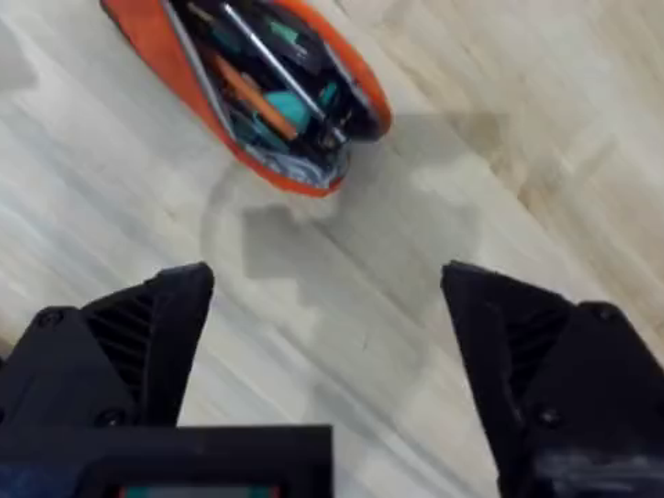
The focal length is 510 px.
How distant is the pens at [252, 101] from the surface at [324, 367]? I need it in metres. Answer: approx 0.239m
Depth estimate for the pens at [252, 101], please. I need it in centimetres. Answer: About 35.9cm from the camera.
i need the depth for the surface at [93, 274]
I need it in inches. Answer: Estimated at 16.6in.
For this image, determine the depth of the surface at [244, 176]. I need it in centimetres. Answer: The surface at [244, 176] sits about 41.0cm away.
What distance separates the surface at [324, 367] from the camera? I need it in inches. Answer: 18.0in from the camera.
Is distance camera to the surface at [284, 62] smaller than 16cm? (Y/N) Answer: N.
